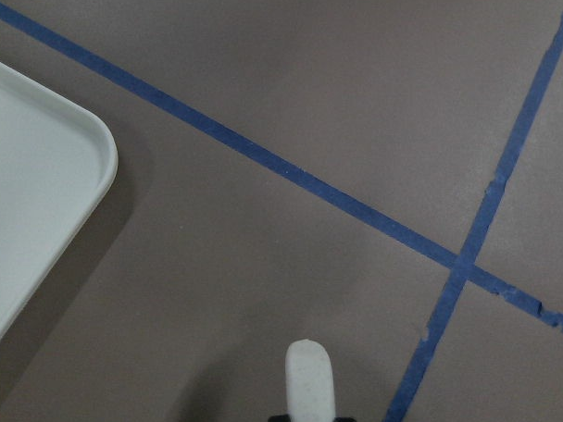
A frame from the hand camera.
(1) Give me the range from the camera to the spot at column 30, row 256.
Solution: 228 mm.
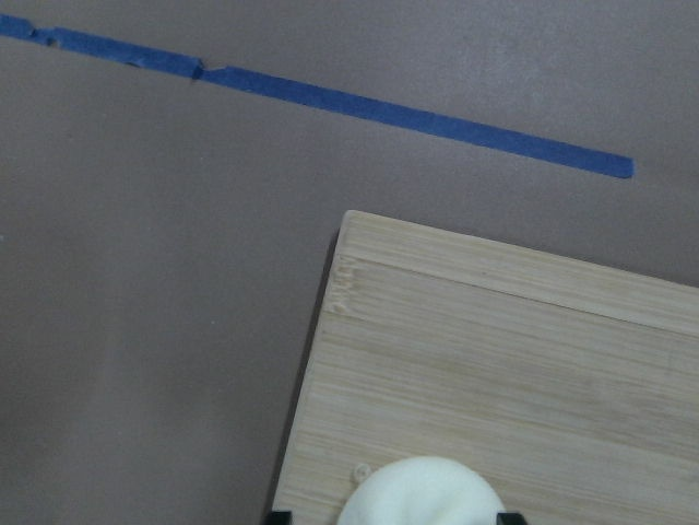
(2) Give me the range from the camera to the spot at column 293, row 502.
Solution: 185 mm.
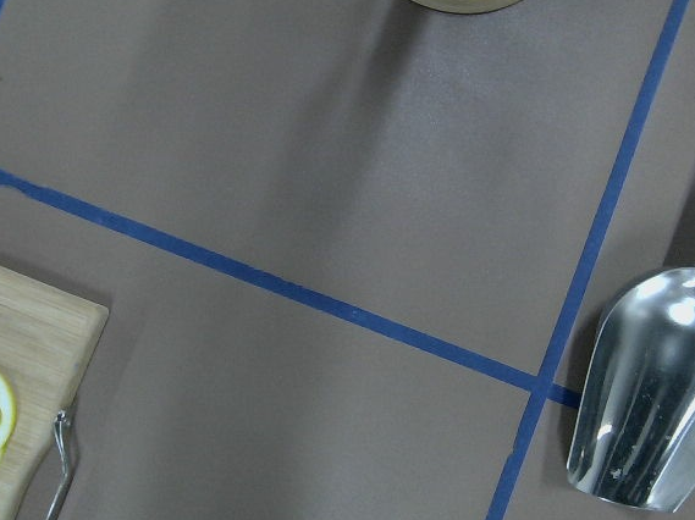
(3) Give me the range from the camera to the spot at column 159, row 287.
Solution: 343 mm.
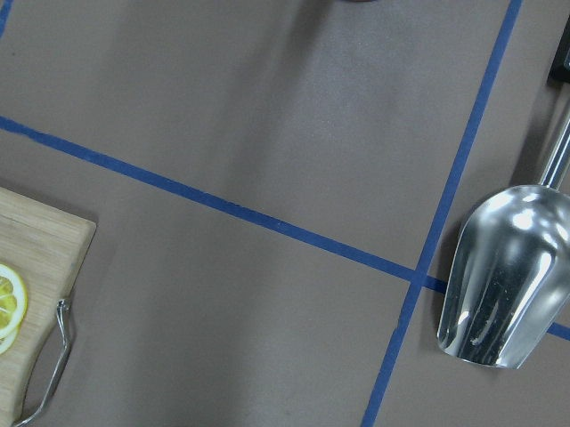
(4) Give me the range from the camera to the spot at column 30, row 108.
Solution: 337 mm.
